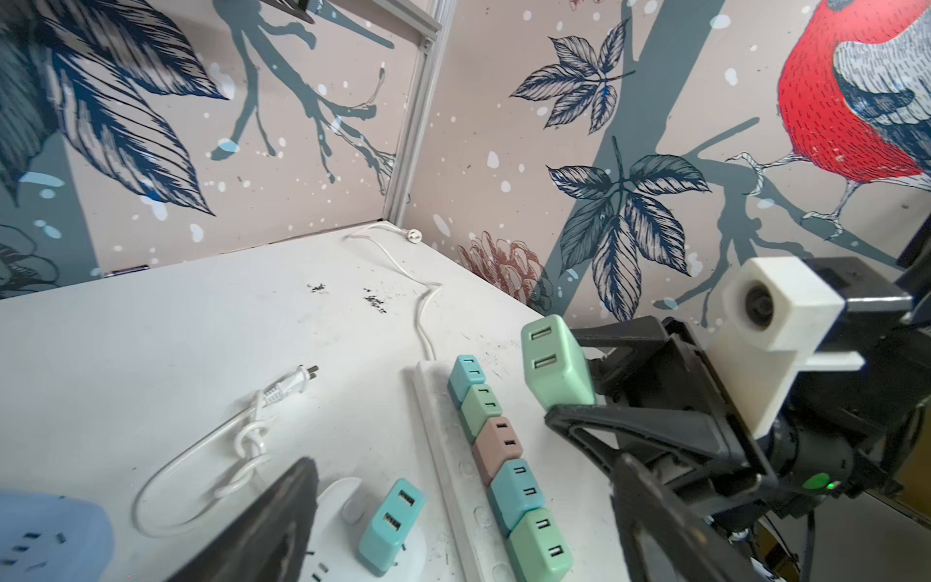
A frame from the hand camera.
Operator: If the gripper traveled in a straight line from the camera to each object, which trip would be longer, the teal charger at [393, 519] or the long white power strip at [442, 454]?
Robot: the long white power strip
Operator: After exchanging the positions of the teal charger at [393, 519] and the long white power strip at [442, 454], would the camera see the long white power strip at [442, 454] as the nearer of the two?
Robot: yes
